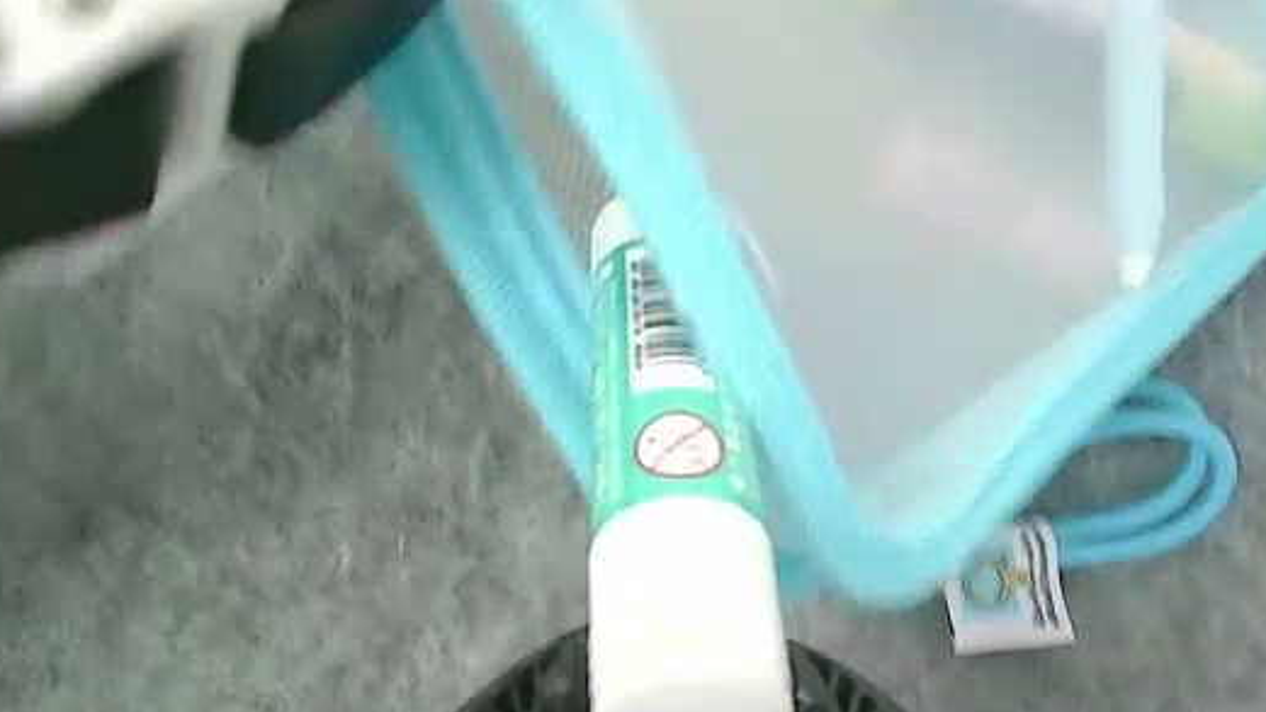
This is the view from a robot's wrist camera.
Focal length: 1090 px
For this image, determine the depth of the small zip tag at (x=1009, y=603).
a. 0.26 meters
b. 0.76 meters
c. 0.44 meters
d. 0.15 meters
a
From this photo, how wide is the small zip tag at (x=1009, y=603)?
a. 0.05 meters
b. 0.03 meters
b
